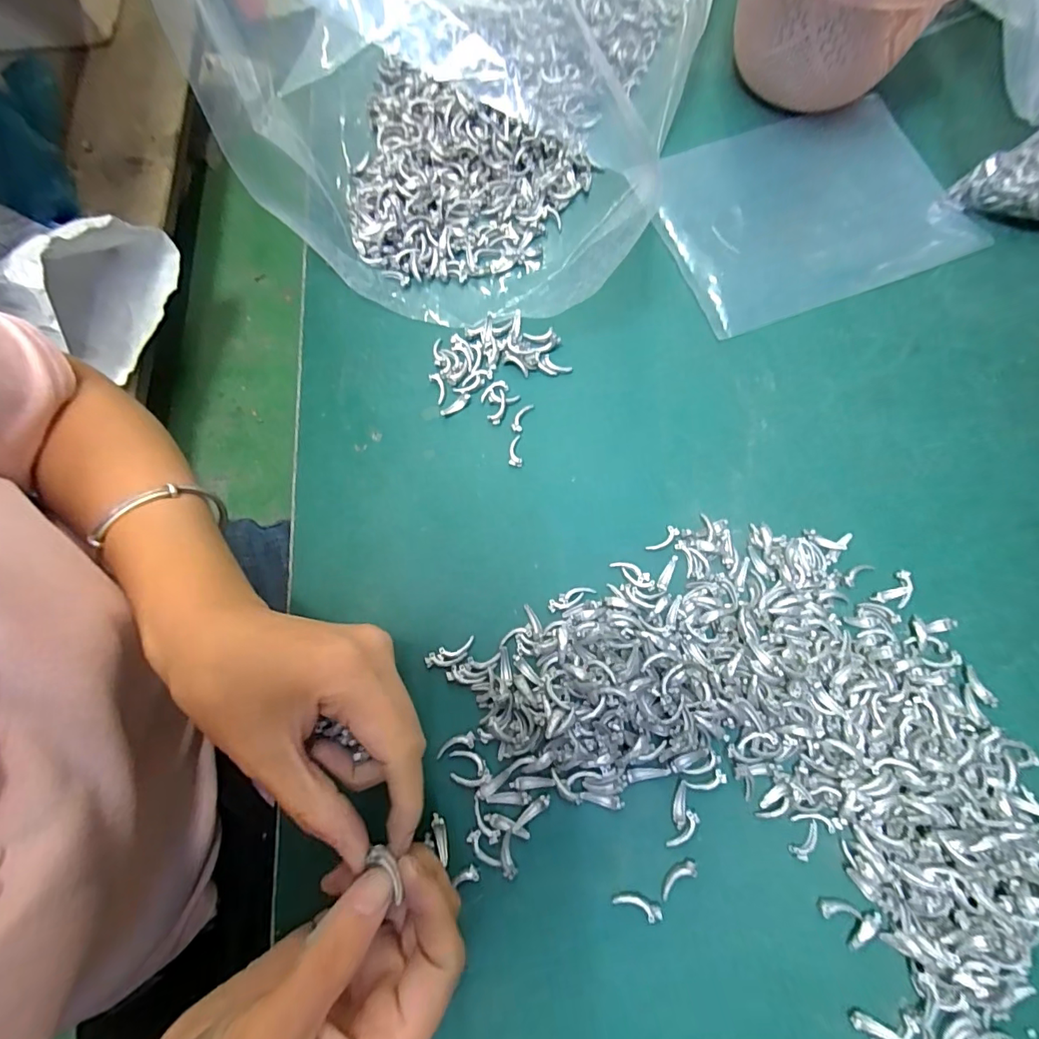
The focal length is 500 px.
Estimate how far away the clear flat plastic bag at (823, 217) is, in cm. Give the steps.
Opposite edges: (673, 258), (930, 170)
True size ~ 18.9 cm
Apparent size = sqrt((930 - 673)**2 + (258 - 170)**2) = 272 px
Distance = focal length * true size / apparent size = 500 * 18.9 / 272 = 34.7 cm
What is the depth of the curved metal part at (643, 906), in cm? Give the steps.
Opposite edges: (615, 895), (662, 920)
True size ~ 2.4 cm
Apparent size = sqrt((662 - 615)**2 + (920 - 895)**2) = 53 px
Distance = focal length * true size / apparent size = 500 * 2.4 / 53 = 22.6 cm
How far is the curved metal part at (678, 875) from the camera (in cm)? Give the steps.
Opposite edges: (660, 895), (696, 864)
True size ~ 2.2 cm
Apparent size = sqrt((696 - 660)**2 + (895 - 864)**2) = 48 px
Distance = focal length * true size / apparent size = 500 * 2.2 / 48 = 22.9 cm
